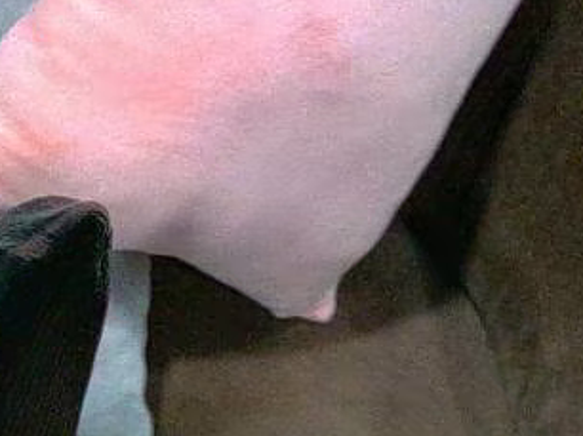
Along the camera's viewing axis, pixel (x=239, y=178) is 37.0 centimeters out.
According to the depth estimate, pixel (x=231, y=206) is 38.1 centimeters from the camera.
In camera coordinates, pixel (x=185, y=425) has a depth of 44.4 centimeters.
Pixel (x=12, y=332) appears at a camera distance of 7.1 centimeters.
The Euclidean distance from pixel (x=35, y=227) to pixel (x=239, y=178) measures 28.4 centimeters.
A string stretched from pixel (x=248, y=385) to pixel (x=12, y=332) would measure 40.9 centimeters.
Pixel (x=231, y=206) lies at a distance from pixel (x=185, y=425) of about 14.0 centimeters.
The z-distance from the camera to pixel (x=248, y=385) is 47.0 centimeters.
